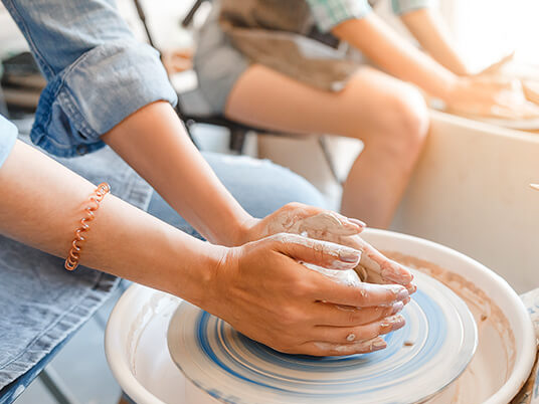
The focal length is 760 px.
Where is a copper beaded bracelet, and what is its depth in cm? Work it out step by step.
Position in the image: (84, 225)
Endpoints: (67, 269), (104, 182)
Apparent size = √((104 − 67)² + (269 − 182)²) = 95 px
Real size ≈ 7.0 cm
Depth = focal length × real size / apparent size = 760 × 7.0 / 95 = 56.0 cm
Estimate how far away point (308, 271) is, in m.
0.556
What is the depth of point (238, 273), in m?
0.570
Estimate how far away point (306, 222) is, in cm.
62.3
